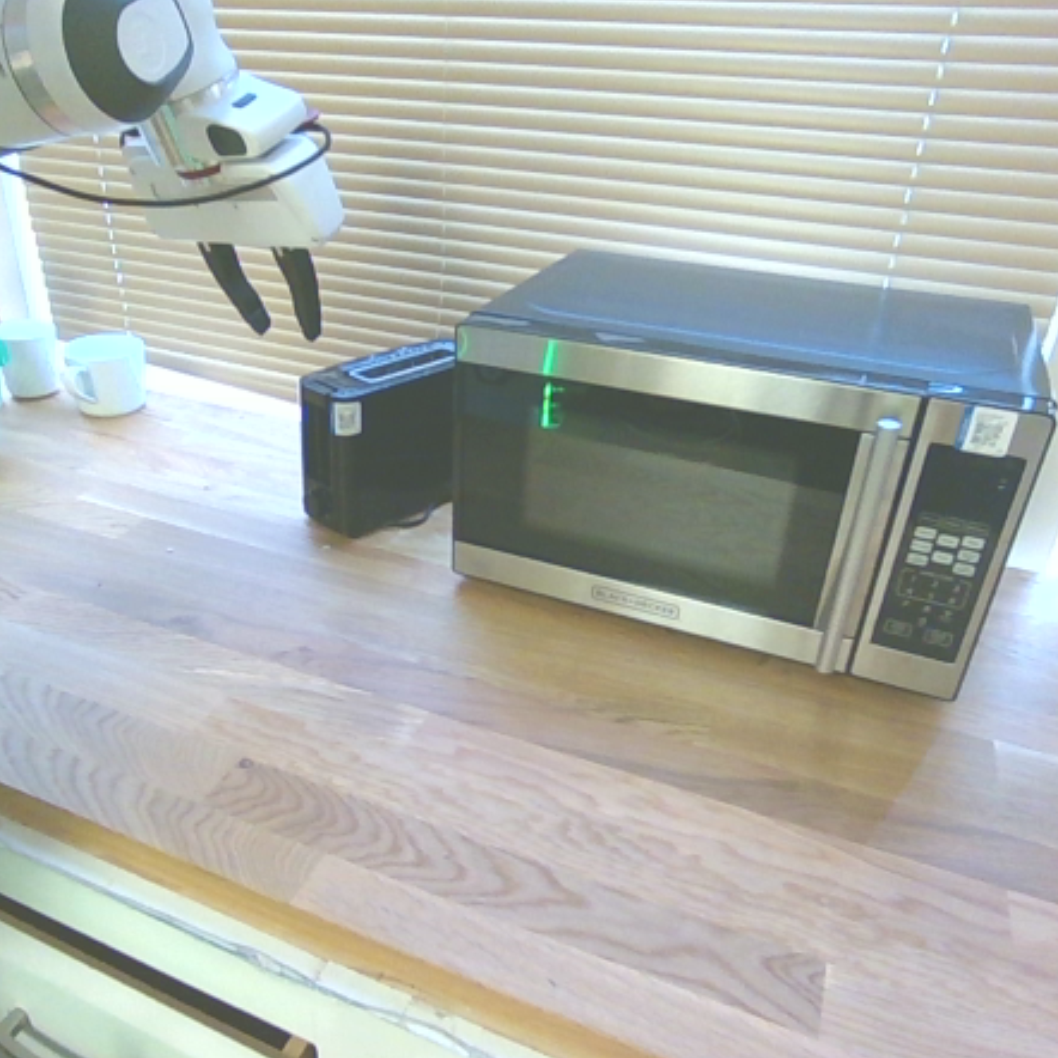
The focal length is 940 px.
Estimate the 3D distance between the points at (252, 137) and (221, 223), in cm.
11.7
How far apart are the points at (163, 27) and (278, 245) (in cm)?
18.7
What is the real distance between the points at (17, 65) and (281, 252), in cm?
23.4
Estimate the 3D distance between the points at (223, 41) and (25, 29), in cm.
15.6
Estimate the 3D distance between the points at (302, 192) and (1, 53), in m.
0.21
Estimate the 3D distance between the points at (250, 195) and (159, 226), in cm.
12.9
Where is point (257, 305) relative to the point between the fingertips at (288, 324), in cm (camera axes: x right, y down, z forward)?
-2.9, -1.9, 0.7
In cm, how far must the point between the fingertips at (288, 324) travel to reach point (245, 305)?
4.1
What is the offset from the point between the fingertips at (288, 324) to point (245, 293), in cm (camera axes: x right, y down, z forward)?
-3.7, -2.6, -0.7
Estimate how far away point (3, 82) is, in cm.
58.6
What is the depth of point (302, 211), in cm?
70.0
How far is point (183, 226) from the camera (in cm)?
79.2
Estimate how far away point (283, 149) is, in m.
0.68
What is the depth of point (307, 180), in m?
0.69
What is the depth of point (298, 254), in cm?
75.7
